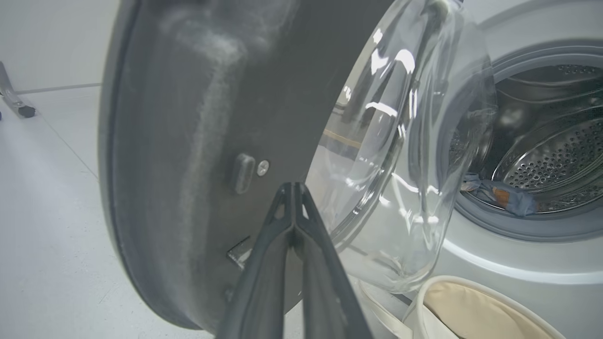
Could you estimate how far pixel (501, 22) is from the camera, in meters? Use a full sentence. Pixel (501, 22) is at a depth of 0.319 meters.
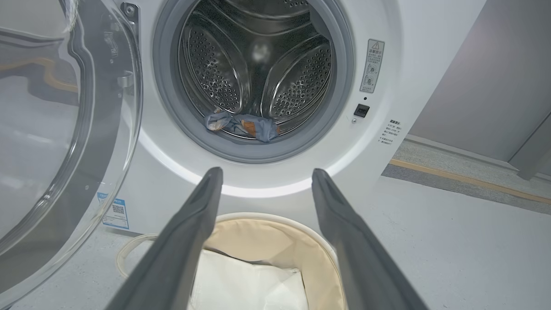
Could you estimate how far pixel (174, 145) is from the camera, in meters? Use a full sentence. Pixel (174, 145) is at a depth of 0.441 meters.
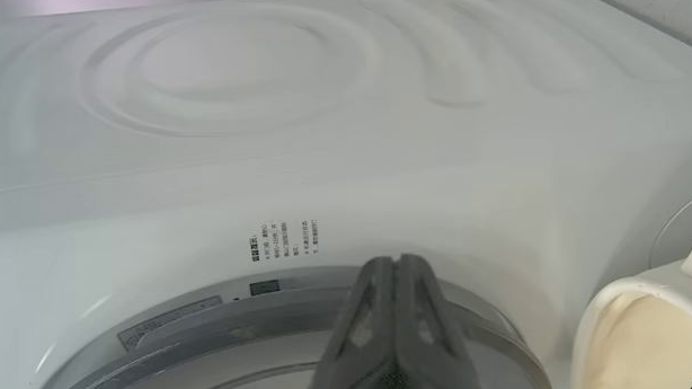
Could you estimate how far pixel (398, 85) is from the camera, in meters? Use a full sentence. Pixel (398, 85) is at a depth of 0.471 meters.
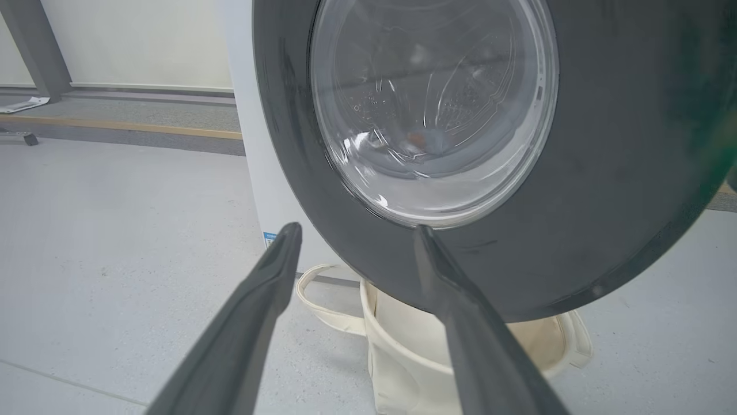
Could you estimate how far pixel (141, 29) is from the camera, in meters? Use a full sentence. Pixel (141, 29) is at a depth of 1.385 meters.
